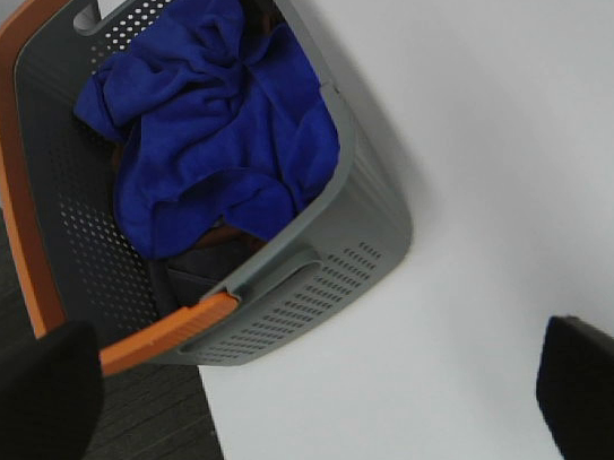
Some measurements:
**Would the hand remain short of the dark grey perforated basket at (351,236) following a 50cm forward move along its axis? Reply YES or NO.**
NO

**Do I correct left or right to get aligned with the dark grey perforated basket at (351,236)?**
Right

